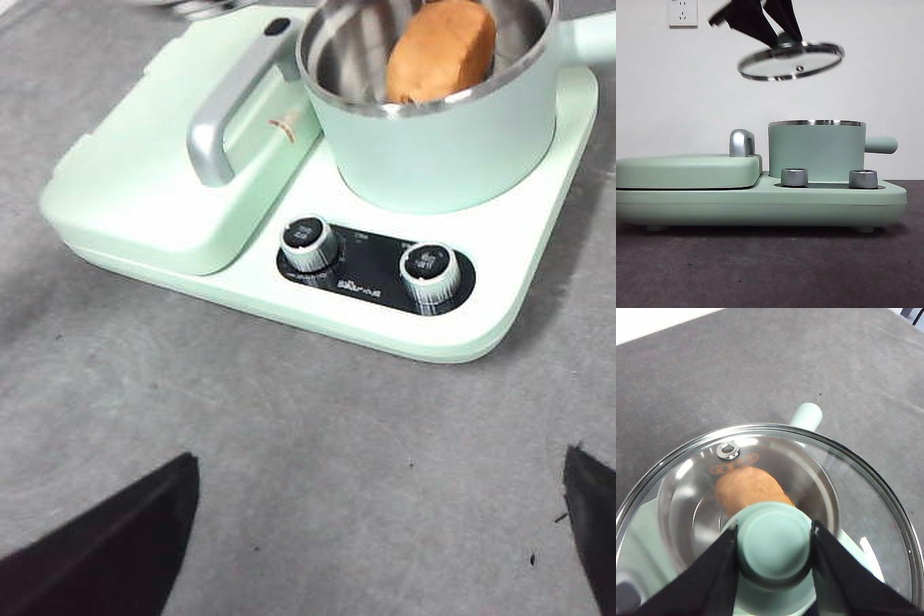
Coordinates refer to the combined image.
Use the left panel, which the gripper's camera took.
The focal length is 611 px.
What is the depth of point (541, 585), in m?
0.314
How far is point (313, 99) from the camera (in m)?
0.366
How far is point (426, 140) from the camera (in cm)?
34.2
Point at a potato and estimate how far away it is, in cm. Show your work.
Pixel: (442, 49)
Endpoints: (392, 52), (494, 52)
Size in pixels = 494 - 392 = 102 px
Real size ≈ 6.2 cm
Depth = focal length × real size / size in pixels = 611 × 6.2 / 102 = 37.1 cm
